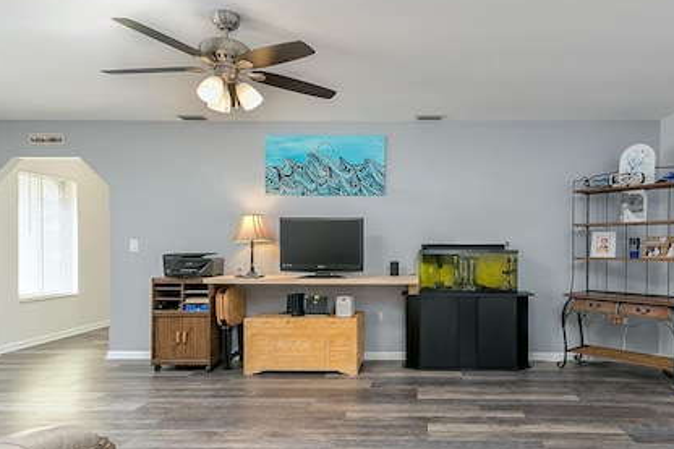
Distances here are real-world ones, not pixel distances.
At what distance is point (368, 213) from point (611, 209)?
2.45 meters

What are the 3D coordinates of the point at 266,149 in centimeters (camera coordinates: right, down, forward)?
(-68, -75, 508)

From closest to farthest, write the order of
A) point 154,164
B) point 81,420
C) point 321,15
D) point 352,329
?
point 321,15
point 81,420
point 352,329
point 154,164

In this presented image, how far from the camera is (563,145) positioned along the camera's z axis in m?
4.60

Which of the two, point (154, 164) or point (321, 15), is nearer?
point (321, 15)

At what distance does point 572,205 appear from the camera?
179 inches

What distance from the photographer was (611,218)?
14.5ft

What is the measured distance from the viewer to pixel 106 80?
4011 millimetres

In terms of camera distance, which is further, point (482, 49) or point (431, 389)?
point (431, 389)

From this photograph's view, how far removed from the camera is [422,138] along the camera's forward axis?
4.85m

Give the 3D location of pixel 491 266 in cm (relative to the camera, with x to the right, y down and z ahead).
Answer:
(153, 42, 451)

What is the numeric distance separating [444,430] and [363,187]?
2654 mm

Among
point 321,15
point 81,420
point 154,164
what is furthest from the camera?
point 154,164

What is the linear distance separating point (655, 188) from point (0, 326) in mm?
6723

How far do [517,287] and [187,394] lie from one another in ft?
10.2

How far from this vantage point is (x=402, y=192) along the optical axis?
4860 mm

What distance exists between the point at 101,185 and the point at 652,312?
723 centimetres

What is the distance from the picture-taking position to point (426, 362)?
14.3ft

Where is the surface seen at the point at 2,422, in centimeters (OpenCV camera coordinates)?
(-217, 131, 346)

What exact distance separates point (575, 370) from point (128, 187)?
4.80 m

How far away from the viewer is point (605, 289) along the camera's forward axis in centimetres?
444

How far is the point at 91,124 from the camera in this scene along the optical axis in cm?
538
